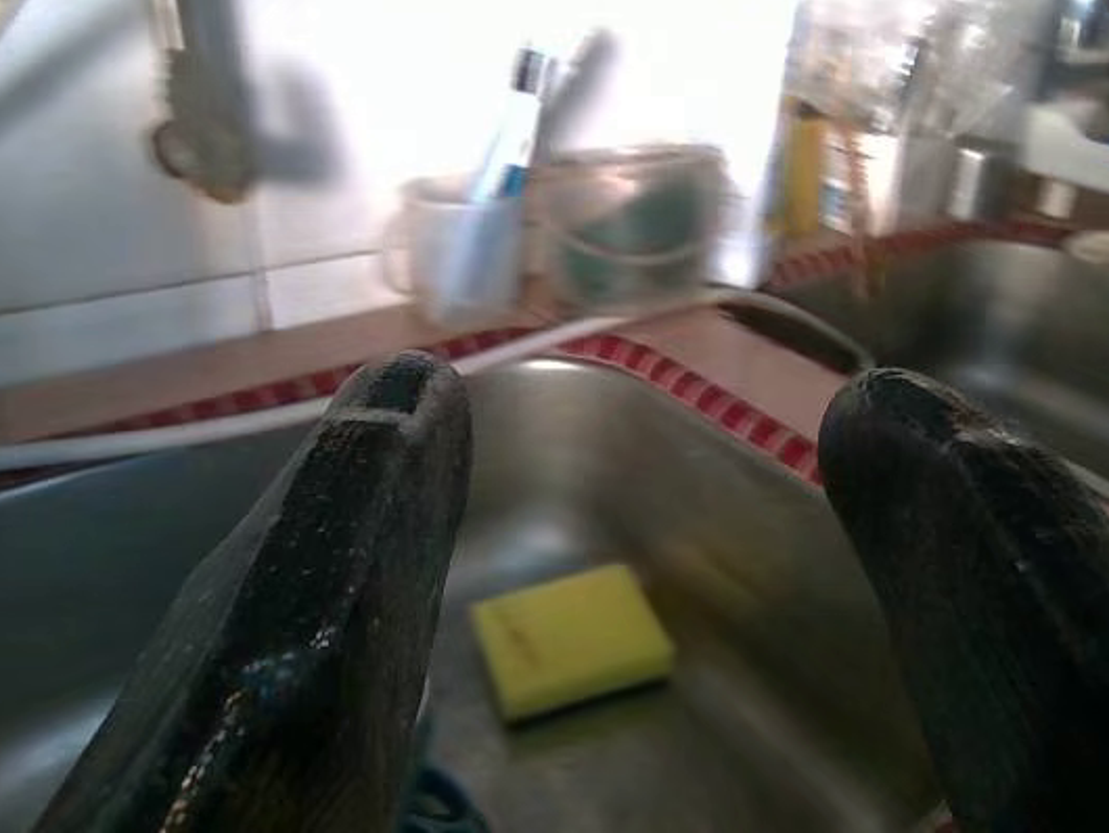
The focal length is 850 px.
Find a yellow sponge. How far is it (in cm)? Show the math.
Position in the image: (572, 639)
Opposite edges: (489, 664), (654, 616)
Apparent size = √((654 - 489)² + (664 - 616)²) = 172 px
Real size ≈ 9.4 cm
Depth = focal length · real size / apparent size = 850 · 9.4 / 172 = 46.5 cm
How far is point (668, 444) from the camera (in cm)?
46.5
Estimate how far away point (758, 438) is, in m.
0.418
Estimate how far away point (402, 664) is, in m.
0.072
